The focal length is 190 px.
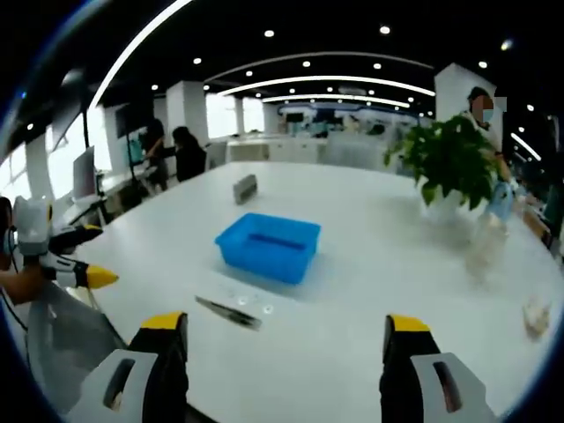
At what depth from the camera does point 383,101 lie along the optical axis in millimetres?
4123

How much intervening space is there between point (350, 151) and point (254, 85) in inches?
174.12

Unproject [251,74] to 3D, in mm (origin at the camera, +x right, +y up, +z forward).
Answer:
(-853, 3854, 3595)

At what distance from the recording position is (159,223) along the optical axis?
1.645 ft

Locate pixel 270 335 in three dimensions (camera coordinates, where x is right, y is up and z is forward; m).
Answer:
(-0.018, -0.148, 0.216)

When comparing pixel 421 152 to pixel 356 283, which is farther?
pixel 421 152

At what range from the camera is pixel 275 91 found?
16.503 feet

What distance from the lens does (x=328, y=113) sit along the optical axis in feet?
15.930

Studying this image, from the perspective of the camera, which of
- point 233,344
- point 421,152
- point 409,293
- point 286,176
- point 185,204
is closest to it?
point 233,344

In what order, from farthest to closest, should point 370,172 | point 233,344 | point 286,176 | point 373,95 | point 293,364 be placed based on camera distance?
1. point 373,95
2. point 370,172
3. point 286,176
4. point 233,344
5. point 293,364

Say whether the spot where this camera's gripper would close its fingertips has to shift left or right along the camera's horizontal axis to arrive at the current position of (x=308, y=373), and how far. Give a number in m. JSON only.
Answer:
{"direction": "right", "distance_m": 0.024}

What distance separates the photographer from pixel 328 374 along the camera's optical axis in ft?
0.530

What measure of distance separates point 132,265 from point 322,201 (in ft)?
1.889

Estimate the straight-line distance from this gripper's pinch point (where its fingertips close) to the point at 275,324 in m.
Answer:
0.132

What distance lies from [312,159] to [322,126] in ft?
10.191

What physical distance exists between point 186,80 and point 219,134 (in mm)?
2314

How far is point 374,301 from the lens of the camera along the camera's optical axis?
9.81 inches

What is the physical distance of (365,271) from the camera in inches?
12.18

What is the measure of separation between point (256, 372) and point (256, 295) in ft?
0.415

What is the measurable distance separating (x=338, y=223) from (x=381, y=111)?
575.4cm

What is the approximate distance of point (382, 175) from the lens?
878 mm

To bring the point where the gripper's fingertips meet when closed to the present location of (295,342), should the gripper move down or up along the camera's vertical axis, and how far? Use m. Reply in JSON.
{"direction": "down", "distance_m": 0.091}

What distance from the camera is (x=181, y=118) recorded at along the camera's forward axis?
3038mm

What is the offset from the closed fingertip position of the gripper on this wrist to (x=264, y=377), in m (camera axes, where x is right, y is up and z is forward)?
(-0.027, -0.118, 0.036)

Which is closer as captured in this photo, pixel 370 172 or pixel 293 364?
pixel 293 364

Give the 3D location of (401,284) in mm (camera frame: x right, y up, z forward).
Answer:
(207, -107, 272)

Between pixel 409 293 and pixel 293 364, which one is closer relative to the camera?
pixel 293 364
